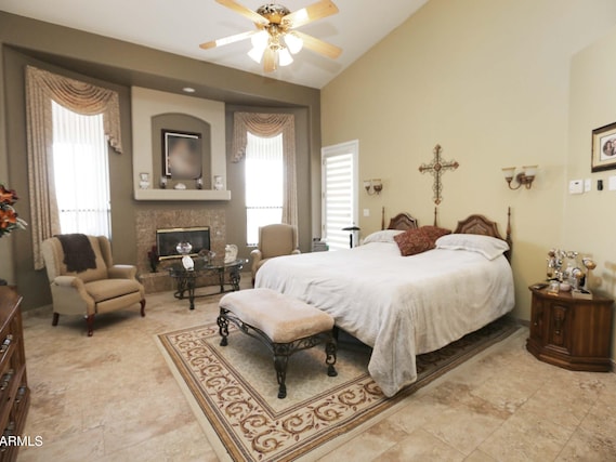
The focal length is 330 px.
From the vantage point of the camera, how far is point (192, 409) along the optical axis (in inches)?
84.0

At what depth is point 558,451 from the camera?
173 cm

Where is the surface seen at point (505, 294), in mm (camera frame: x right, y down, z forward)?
(2000, 649, 3286)

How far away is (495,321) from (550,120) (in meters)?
2.18

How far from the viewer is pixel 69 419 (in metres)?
2.05

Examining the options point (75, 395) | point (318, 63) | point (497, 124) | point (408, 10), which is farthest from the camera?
point (318, 63)

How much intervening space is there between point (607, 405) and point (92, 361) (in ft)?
12.7

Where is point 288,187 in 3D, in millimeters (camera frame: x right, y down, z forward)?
(-365, -817, 6177)

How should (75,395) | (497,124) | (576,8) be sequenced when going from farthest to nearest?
(497,124), (576,8), (75,395)

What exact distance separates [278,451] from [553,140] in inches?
144

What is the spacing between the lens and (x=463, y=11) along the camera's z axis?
394 centimetres

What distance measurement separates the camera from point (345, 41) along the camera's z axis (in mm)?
4924

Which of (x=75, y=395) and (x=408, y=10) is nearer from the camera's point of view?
(x=75, y=395)

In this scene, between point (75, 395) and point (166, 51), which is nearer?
point (75, 395)

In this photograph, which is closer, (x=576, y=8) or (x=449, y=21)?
(x=576, y=8)

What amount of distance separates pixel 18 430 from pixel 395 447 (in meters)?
2.09

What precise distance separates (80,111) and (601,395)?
20.4ft

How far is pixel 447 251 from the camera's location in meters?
3.63

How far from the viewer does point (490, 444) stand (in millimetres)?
1784

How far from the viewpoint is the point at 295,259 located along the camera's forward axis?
11.7 feet

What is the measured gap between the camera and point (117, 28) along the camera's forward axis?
4073 mm

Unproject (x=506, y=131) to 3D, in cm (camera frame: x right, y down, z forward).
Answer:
(220, -111, 360)

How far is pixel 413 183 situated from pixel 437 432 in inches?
135
